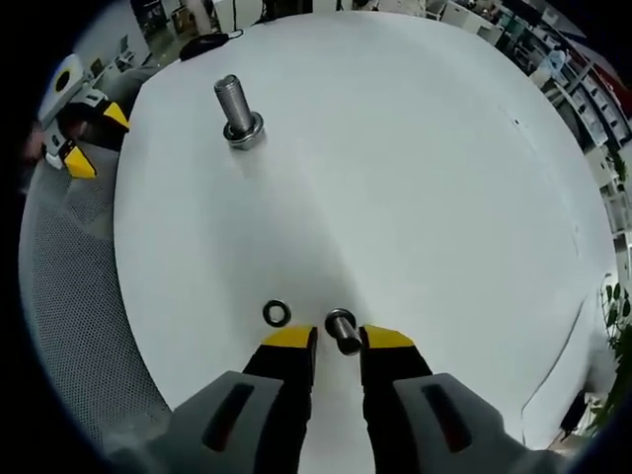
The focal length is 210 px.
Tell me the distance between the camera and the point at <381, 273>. 0.143 m
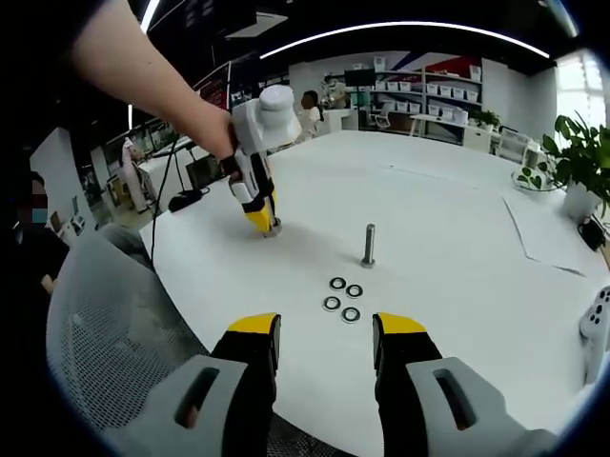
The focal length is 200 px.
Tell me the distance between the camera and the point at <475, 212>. 0.316 m
